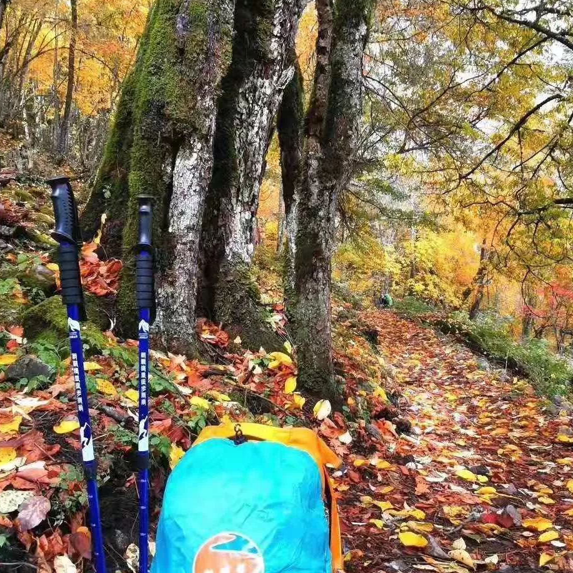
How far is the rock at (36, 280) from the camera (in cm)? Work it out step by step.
Edges: (23, 270), (57, 288)
Real size ≈ 27.1 cm
Size in the image = √((57 - 23)² + (288 - 270)²) = 38 px
Focal length ≈ 540 px
Depth = focal length · real size / size in the image = 540 · 27.1 / 38 = 385.1 cm
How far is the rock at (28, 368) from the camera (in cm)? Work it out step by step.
Edges: (4, 373), (52, 371)
Real size ≈ 24.9 cm
Size in the image = √((52 - 4)² + (373 - 371)²) = 48 px
Depth = focal length · real size / size in the image = 540 · 24.9 / 48 = 280.1 cm
